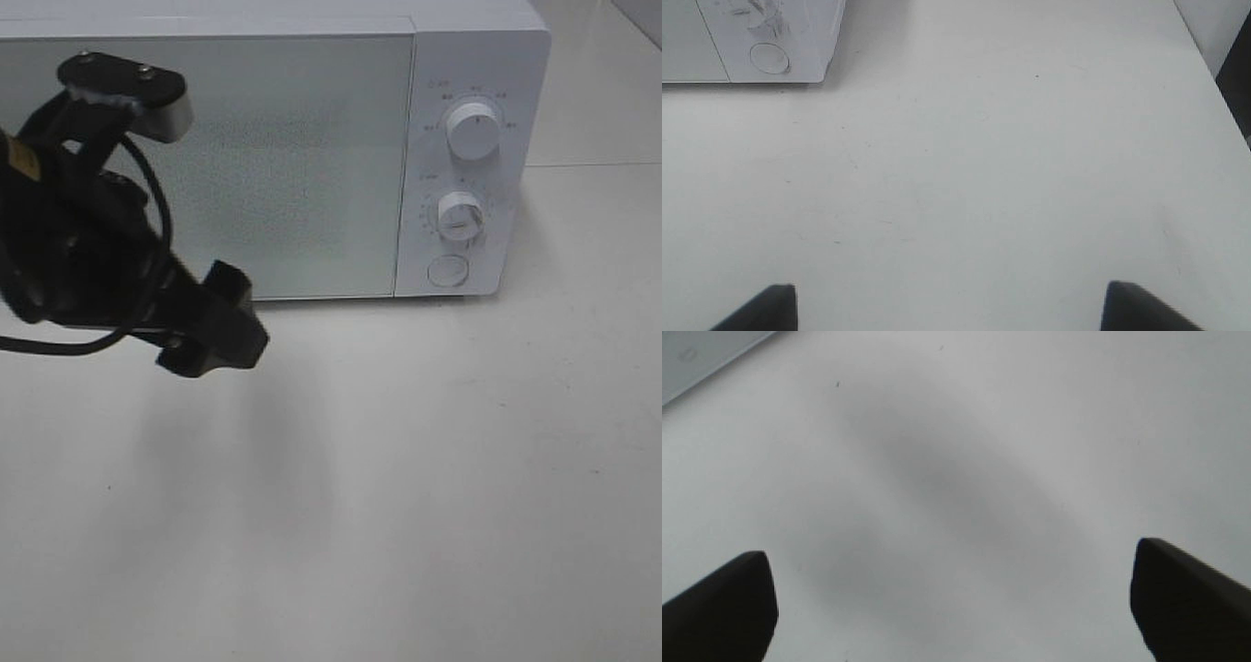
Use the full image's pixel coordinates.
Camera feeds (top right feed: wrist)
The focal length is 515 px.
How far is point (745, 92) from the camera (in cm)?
53.4
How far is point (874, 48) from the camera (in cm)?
58.3
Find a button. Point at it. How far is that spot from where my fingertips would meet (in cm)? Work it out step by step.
Where the fingertips would meet: pixel (951, 320), depth ≈ 12.0 cm
Button: pixel (772, 55), depth ≈ 49.1 cm
Ahead = object depth − fingertip depth = 49.1 − 12.0 = 37.1 cm
Right of the fingertips ≈ -16.8 cm
Down from the fingertips ≈ -15.5 cm
Distance = √(ahead² + right² + down²) = √(37.1² + (-16.8)² + (-15.5)²) = 43.6 cm
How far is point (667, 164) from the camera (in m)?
0.473
